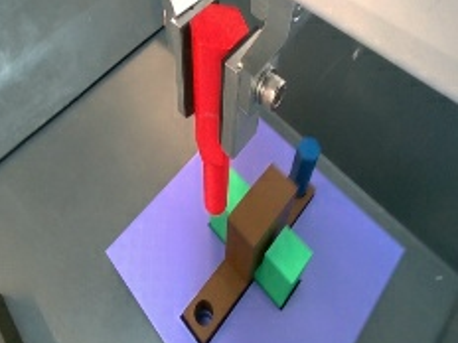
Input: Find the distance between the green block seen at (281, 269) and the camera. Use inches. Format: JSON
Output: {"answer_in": 10.4}
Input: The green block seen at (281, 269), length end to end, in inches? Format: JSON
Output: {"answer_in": 2.2}
